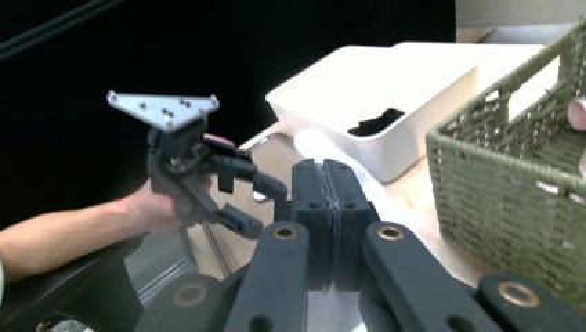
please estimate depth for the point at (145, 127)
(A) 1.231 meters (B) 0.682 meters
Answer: (A)
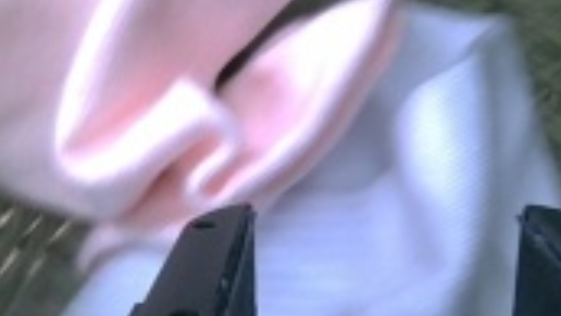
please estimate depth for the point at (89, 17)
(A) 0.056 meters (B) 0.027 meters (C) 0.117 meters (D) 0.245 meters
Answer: (C)
